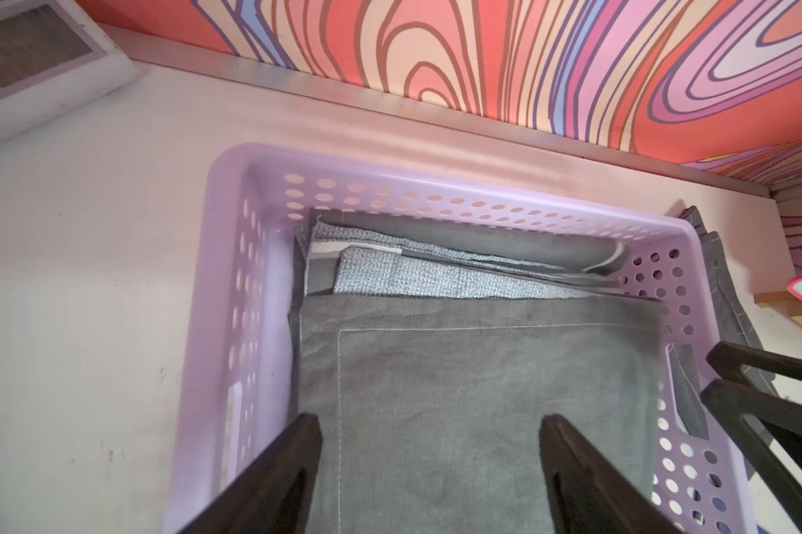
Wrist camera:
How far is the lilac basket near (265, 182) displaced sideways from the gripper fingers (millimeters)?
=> Probably 78 millimeters left.
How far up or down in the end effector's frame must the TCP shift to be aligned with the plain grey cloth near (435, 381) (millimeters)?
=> Go 56 millimeters down.
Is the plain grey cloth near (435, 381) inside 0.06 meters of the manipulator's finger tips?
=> no
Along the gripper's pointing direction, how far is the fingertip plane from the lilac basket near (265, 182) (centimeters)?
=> 8.3 centimeters from the fingertips.
